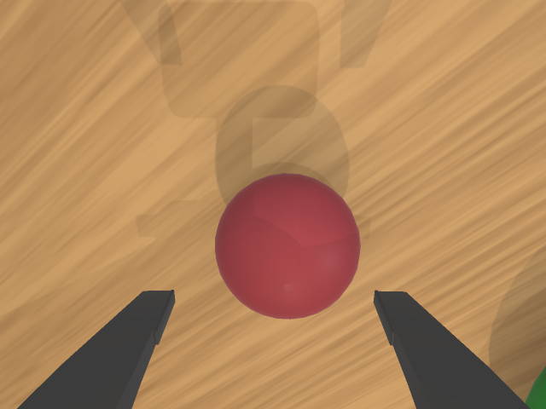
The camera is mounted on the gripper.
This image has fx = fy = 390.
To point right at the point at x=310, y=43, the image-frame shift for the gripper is up.
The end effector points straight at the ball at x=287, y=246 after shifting 0.2 inches to the right and 0.2 inches up.
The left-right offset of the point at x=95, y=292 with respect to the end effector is 3.6 inches to the left.
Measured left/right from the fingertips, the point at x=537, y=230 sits 4.8 inches to the right.
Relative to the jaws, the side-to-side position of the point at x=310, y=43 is 0.6 inches to the right.
